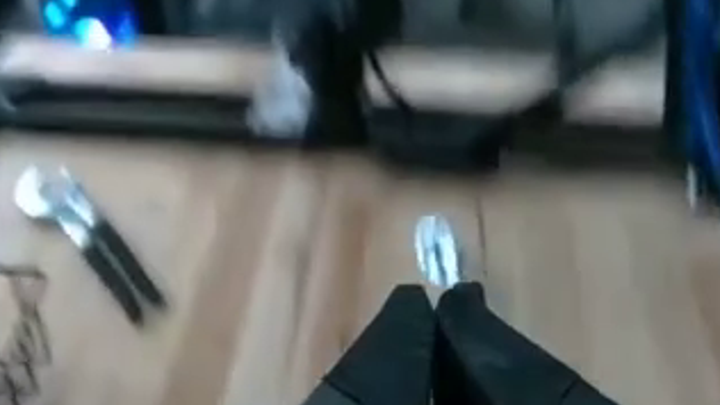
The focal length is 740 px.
From the viewpoint of this photo, the spot at (85, 219) is 632 mm away.
distance from the spot at (19, 87) to the spot at (534, 303) is roughly 563 mm
The spot at (295, 387) is at a depth of 523 mm.
Taking the spot at (714, 306) as the reference, the spot at (19, 87) is farther away by 193 mm.
The image puts the spot at (399, 233) at a depth of 635 mm.
The spot at (399, 233) and the spot at (295, 387) sit about 173 mm from each other.
The spot at (146, 335) lies at roughly 557 mm from the camera.
